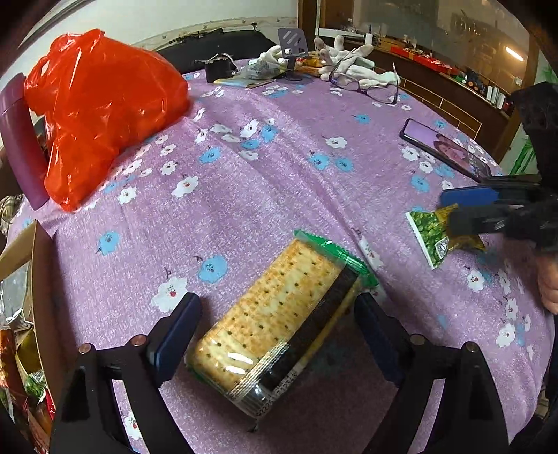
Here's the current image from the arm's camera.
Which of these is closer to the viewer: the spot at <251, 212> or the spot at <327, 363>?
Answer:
The closer one is the spot at <327, 363>.
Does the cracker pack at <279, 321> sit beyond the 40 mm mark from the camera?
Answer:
Yep
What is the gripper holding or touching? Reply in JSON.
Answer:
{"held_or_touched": "clear-wrapped pack of tan, cracker-like food"}
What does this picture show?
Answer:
A black gripper is at a clear-wrapped pack of tan, cracker-like food on a purple floral tablecloth, with an orange-red plastic bag, a phone, glasses and another person's gloved hand or gripper around it.
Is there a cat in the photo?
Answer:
No, there isn't.
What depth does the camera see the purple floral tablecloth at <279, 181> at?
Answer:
173 mm from the camera.
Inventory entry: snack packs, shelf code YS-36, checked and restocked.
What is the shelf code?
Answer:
YS-36
